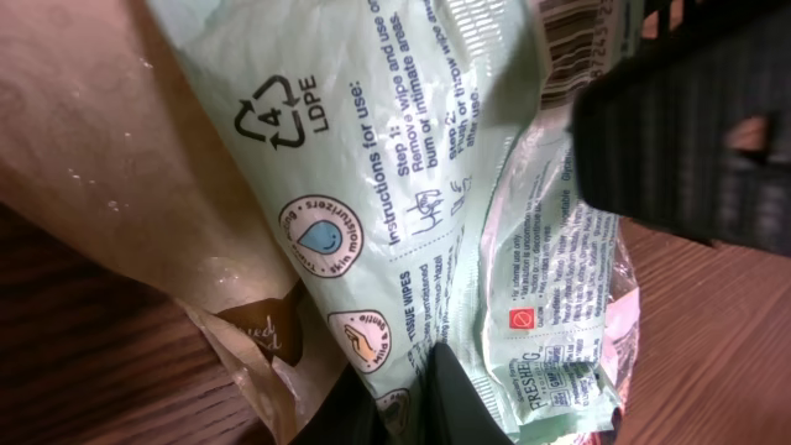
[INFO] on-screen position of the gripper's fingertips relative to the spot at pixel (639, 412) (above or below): above
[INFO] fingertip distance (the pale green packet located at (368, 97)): 62 millimeters
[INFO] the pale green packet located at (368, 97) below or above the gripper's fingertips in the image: above
